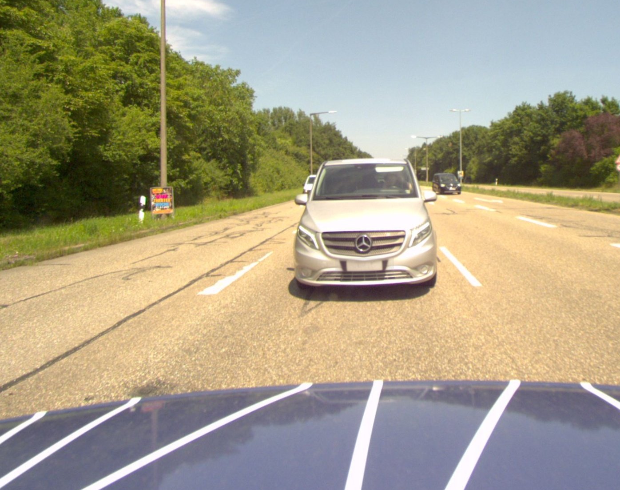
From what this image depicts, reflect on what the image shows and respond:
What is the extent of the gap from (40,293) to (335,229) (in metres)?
4.90

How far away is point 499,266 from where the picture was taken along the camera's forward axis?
6.94 metres

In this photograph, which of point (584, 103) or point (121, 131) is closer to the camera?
point (121, 131)

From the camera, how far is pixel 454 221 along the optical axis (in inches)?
539

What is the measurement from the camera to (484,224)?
12.6 metres

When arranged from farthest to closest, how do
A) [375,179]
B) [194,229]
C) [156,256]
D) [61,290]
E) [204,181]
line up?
[204,181] > [194,229] > [156,256] > [61,290] > [375,179]

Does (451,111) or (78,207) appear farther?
(451,111)

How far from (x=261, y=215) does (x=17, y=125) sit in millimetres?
9279

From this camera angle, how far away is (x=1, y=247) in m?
10.6

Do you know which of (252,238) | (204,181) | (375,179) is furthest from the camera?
(204,181)

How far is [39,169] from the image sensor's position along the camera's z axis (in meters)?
12.8

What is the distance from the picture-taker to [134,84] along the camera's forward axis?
64.2 feet

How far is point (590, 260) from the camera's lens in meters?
6.86

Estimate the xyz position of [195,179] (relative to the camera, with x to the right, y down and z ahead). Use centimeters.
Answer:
(-607, -373, 2340)

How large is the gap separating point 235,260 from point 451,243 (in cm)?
496

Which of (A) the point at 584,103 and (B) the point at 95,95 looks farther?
(A) the point at 584,103

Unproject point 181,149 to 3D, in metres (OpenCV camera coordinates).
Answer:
(-6.66, -5.22, 22.76)

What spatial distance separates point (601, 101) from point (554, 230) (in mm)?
42182

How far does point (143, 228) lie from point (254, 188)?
26.0 m

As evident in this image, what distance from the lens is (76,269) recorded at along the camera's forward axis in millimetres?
8798

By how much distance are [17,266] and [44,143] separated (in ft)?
19.5

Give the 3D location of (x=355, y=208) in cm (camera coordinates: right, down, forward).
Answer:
(68, -51, 562)

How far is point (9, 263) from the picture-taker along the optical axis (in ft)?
29.2
